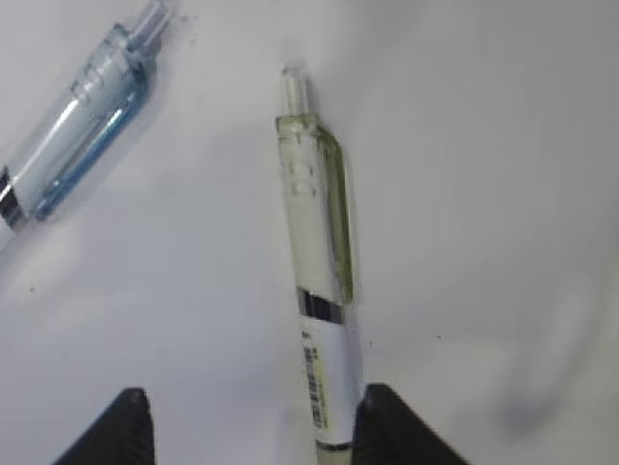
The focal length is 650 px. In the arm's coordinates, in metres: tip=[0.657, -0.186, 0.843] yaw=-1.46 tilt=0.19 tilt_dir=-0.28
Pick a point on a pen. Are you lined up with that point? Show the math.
Pen: at (310, 152)
Where the gripper would land: (233, 316)
Offset right in the image ≈ 0.019 m
Offset up in the image ≈ 0.042 m
Image right, in the arm's axes = (cos(yaw), sin(yaw)) = (cos(-1.46), sin(-1.46)) = (0.111, -0.994)
Image up, in the arm's axes = (-sin(yaw), cos(yaw)) = (0.994, 0.111)
Move = offset right × image right + offset up × image up = 0.019 × (0.111, -0.994) + 0.042 × (0.994, 0.111) = (0.044, -0.014) m
Goal = tip + move = (0.657, -0.186) + (0.044, -0.014) = (0.701, -0.200) m
Distance to move = √(0.044² + (-0.014)²) = 0.046 m
Lined up (within 0.02 m)? 0.046 ≥ 0.02, so no
